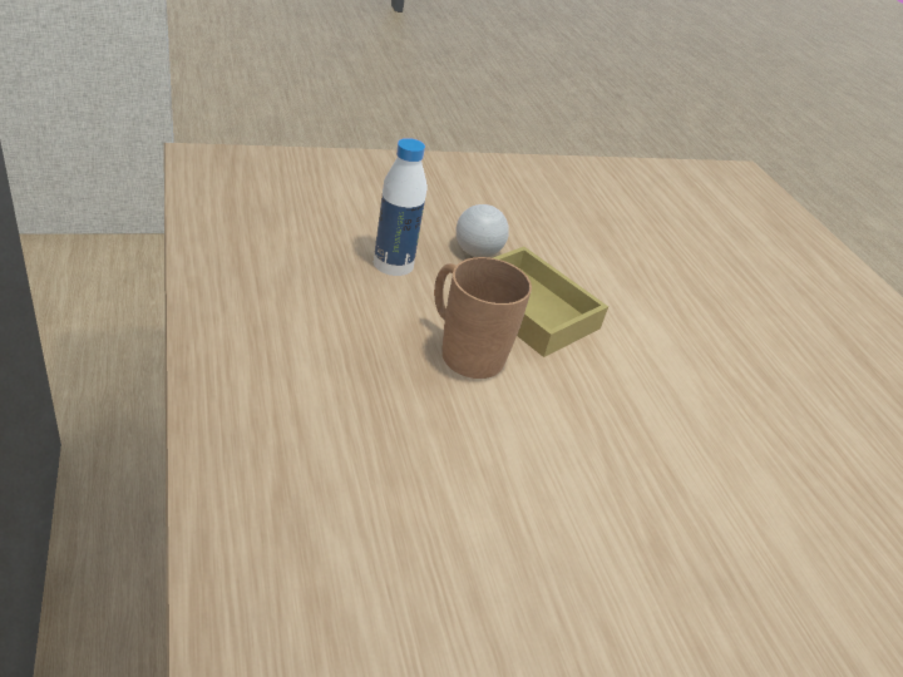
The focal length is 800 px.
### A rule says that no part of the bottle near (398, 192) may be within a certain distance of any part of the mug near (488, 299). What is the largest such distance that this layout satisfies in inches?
Approximately 3.5 inches.

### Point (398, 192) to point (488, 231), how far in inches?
Approximately 5.4 inches.

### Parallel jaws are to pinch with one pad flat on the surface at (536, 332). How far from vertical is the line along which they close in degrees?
Approximately 89 deg.

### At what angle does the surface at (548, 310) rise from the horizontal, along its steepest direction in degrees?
Approximately 0 deg.

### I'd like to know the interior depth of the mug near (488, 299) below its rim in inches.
Approximately 3.9 inches.

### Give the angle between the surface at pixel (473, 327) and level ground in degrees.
Approximately 88 deg.

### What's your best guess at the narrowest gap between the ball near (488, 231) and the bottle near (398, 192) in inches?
Approximately 2.3 inches.

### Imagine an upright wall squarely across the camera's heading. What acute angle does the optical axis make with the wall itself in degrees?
Approximately 51 deg.

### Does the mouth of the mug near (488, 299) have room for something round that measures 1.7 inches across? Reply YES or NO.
YES.

